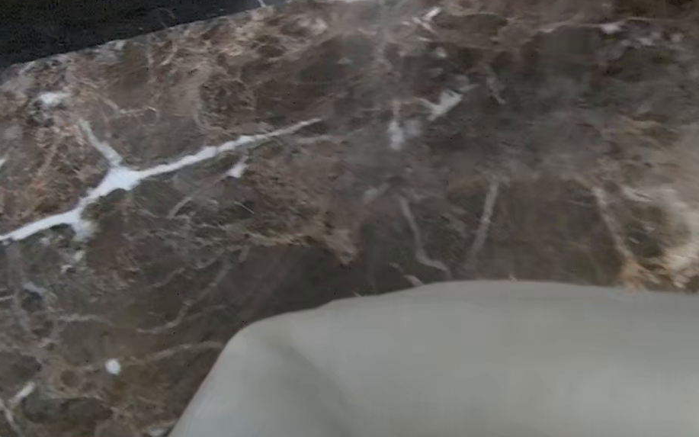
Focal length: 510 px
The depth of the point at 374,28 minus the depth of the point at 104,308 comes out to four centimetres.
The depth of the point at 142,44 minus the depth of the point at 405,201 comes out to seven centimetres.
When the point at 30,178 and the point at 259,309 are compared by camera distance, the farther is the point at 30,178.
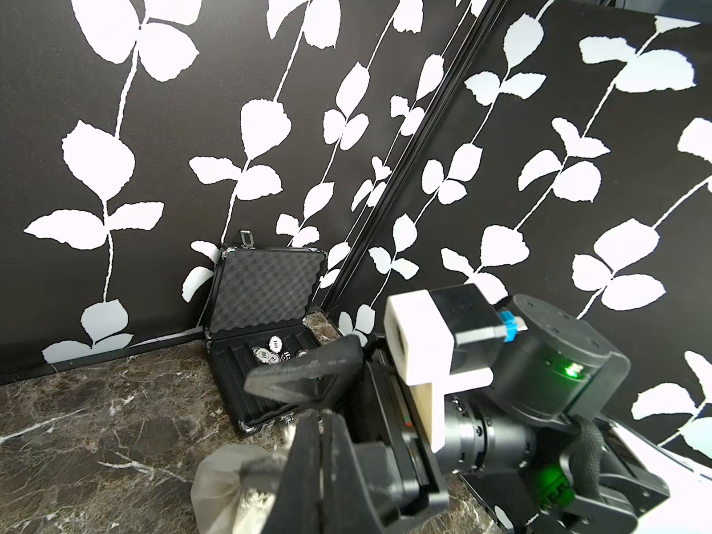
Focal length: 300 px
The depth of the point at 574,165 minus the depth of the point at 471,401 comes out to forty-six centimetres.
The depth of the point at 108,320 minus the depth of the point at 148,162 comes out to ten centimetres.
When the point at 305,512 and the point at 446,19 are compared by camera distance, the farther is the point at 446,19.
